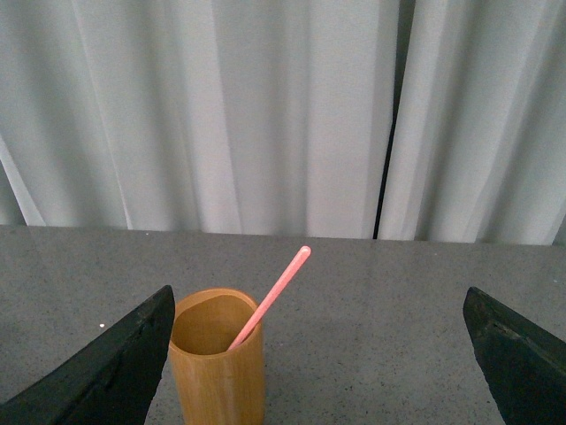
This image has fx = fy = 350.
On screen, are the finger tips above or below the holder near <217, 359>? In the image, the finger tips are above the holder near <217, 359>.
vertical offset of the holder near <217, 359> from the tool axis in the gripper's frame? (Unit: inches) The gripper's vertical error to the holder near <217, 359>, expressed in its own frame, is 6.0 in down.
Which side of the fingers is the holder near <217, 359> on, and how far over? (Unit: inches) Should be 2.3 in left.
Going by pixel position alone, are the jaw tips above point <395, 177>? No.
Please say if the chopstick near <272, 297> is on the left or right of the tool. Hmm, left.
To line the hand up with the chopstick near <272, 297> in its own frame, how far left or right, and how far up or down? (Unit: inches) The gripper should go 0.7 in left and 4.7 in down.
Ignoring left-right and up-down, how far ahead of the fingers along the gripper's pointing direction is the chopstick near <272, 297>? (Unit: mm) That'd be 129 mm.
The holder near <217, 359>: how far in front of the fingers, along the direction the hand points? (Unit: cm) About 9.7 cm.
